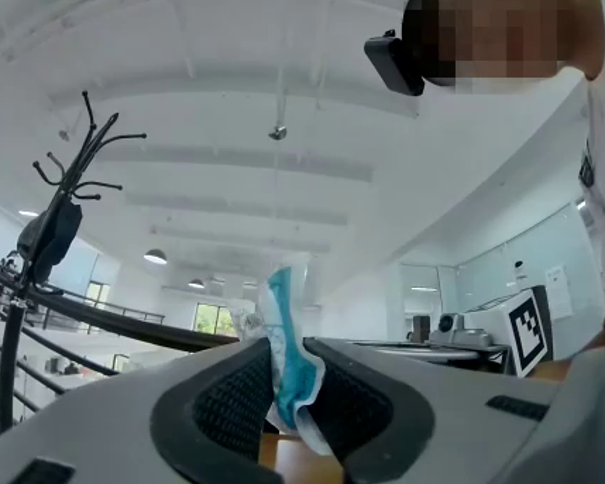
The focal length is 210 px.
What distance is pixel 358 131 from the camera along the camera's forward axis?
304.7cm

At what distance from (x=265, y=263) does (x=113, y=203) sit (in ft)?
15.440

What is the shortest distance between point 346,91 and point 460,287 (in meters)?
4.452

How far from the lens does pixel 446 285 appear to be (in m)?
4.184

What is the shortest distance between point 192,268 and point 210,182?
3.789m

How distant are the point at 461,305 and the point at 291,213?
436.9 cm

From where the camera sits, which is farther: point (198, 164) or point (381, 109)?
point (198, 164)

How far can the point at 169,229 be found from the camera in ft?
17.688

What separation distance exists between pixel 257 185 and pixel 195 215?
1964 mm

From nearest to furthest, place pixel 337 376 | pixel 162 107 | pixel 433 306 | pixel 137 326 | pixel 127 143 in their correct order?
pixel 337 376
pixel 137 326
pixel 162 107
pixel 127 143
pixel 433 306

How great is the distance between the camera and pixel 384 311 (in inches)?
154.48

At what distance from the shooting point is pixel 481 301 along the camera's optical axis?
353.4 centimetres

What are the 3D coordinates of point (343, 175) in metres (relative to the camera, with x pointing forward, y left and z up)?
(3.850, -0.768, 1.228)

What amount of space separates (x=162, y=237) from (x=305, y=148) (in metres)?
4.912

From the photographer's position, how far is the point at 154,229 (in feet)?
17.571

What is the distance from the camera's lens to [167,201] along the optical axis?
460.7 cm

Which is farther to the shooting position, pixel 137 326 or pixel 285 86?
pixel 285 86

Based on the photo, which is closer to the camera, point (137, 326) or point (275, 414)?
point (275, 414)

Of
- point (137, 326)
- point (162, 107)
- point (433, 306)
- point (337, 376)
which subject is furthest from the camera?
point (433, 306)

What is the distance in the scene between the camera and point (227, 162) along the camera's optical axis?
3650 mm

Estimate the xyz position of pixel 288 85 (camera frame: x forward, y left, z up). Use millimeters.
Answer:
(2406, 154, 2044)

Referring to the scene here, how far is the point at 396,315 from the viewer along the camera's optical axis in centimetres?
385.5

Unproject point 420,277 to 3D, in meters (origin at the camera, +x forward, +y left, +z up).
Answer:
(4.235, -2.509, -0.746)
